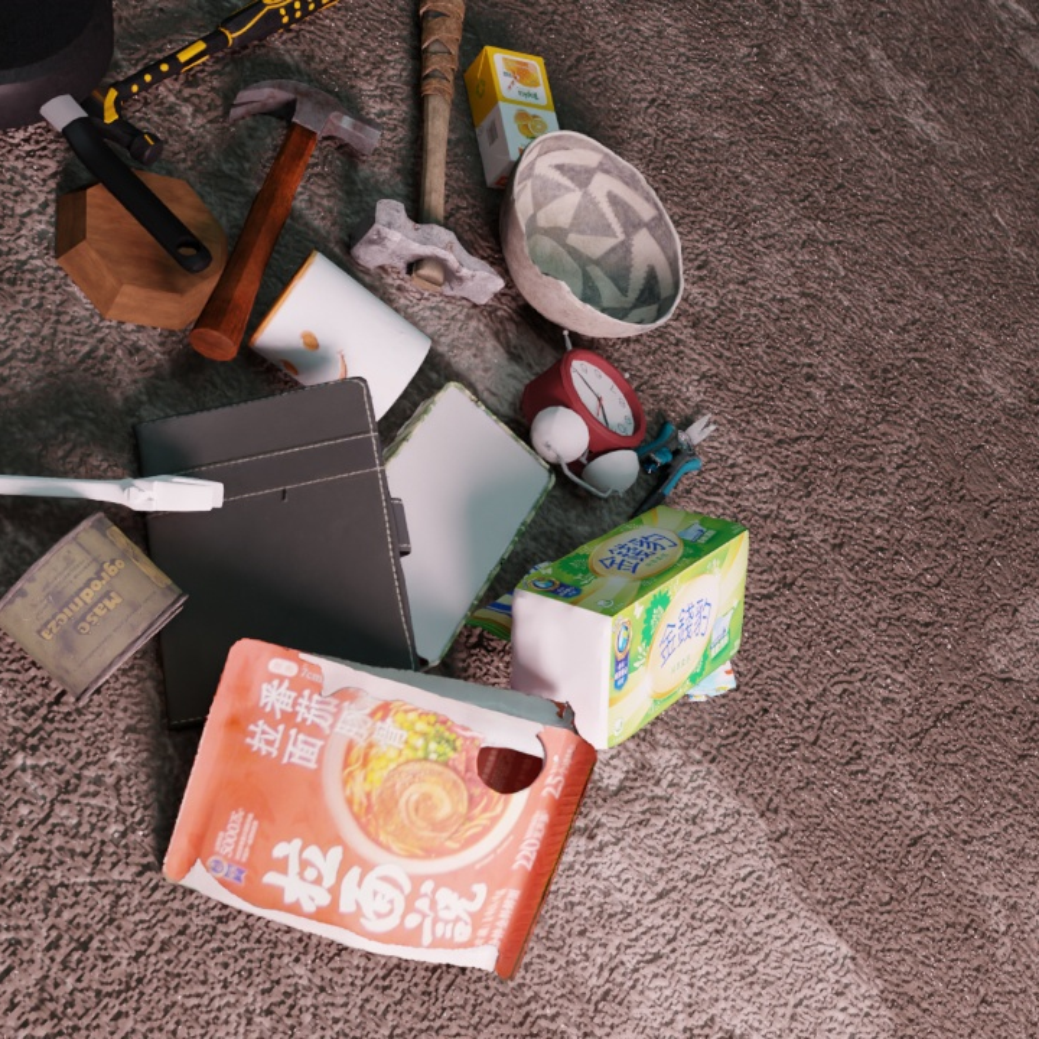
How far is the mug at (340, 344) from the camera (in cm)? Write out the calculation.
Endpoints: (279, 296), (407, 386)
Physical size ≈ 11.1 cm
Size in pixels = √((407 − 279)² + (386 − 296)²) = 156 px
Focal length ≈ 1320 px
Distance from the camera = focal length × physical size ÷ size in pixels = 1320 × 11.1 ÷ 156 = 93.9 cm
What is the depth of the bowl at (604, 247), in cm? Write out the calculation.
Endpoints: (589, 137), (589, 337)
Physical size ≈ 16.3 cm
Size in pixels = 337 − 137 = 200 px
Distance from the camera = focal length × physical size ÷ size in pixels = 1320 × 16.3 ÷ 200 = 107.6 cm
